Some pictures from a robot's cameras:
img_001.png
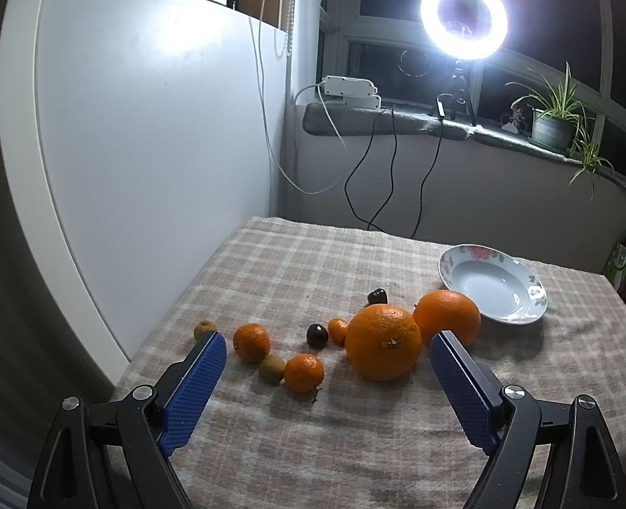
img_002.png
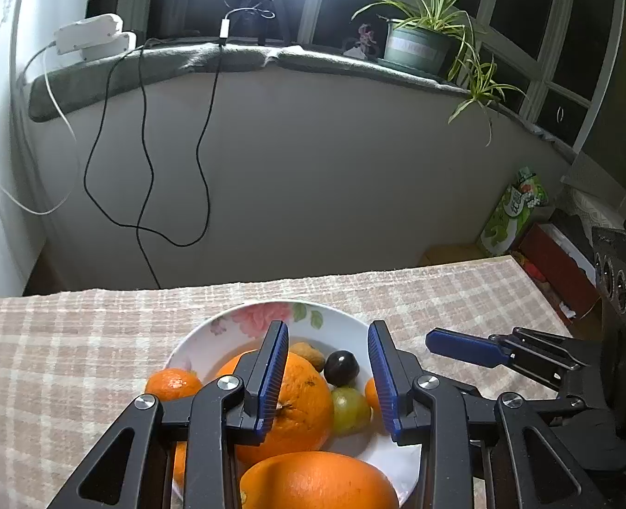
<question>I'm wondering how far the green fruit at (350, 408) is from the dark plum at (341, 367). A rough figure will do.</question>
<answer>Straight line: 32mm.</answer>
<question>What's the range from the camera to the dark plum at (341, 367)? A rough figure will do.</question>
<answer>It's about 185mm away.</answer>
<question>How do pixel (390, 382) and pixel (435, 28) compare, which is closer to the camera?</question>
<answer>The closer one is pixel (390, 382).</answer>
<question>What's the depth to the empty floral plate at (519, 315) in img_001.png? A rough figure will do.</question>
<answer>It's 308mm away.</answer>
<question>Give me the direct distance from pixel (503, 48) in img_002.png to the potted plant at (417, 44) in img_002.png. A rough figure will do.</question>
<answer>The distance is about 1308mm.</answer>
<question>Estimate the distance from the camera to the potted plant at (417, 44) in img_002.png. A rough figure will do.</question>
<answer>The camera is 424mm from the potted plant at (417, 44) in img_002.png.</answer>
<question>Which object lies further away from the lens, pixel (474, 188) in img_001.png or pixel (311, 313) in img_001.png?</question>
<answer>Pixel (474, 188) in img_001.png sits farther back.</answer>
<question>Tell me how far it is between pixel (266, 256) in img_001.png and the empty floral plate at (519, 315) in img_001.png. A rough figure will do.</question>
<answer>The distance is about 381mm.</answer>
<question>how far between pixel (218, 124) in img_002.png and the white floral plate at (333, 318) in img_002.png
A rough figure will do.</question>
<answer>Just about 350mm.</answer>
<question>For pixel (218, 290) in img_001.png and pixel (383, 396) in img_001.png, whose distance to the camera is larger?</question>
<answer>It would be pixel (218, 290) in img_001.png.</answer>
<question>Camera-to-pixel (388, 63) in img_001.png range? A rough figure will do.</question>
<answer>The camera is 1167mm from pixel (388, 63) in img_001.png.</answer>
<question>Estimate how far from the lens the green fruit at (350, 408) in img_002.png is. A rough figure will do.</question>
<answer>160mm, roughly.</answer>
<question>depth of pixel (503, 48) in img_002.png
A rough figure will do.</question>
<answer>About 1028mm.</answer>
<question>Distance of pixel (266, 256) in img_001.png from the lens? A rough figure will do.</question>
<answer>It's roughly 432mm from the lens.</answer>
